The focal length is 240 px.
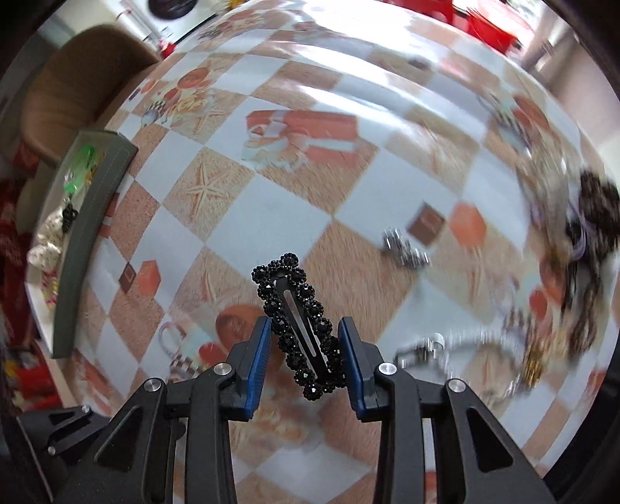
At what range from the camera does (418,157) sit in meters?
0.144

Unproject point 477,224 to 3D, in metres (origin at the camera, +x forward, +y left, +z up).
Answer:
(0.131, -0.119, 0.028)

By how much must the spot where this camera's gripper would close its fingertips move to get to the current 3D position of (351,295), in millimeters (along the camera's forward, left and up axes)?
(12, -28, 18)

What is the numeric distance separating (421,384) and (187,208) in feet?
0.624

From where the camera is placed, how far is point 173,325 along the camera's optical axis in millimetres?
161

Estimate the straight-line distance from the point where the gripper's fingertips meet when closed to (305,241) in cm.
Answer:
5.5

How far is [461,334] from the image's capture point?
0.125 m

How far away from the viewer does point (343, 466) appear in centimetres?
12.5

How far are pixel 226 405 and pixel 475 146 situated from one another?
8.90 inches

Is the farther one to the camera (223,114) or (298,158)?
(223,114)

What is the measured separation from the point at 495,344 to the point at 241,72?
33.4 cm

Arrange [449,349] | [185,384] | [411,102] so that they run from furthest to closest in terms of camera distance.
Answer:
[411,102], [449,349], [185,384]

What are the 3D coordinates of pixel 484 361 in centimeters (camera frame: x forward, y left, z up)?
(11.8, -12.4, -6.6)

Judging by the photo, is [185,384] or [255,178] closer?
[185,384]

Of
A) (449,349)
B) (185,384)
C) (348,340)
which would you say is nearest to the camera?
(185,384)

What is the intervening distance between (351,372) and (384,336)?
0.195 ft

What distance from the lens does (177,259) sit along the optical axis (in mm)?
167

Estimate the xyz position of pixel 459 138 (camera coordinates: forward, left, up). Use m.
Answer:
(0.139, -0.123, 0.100)

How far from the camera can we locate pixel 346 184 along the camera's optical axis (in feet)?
0.495

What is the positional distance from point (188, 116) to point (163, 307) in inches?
7.39

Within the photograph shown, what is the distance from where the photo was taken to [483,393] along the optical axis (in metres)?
0.115

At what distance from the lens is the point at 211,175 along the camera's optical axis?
171 mm

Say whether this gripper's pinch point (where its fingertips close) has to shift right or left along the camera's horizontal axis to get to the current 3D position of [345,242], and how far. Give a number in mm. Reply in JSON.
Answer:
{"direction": "right", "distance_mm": 25}

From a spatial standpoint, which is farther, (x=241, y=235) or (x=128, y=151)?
(x=128, y=151)

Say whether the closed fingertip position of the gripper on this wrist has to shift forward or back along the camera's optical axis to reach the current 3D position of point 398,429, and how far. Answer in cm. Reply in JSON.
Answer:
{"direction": "back", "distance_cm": 8.0}

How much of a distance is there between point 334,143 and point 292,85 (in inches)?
3.27

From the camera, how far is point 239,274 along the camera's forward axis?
156mm
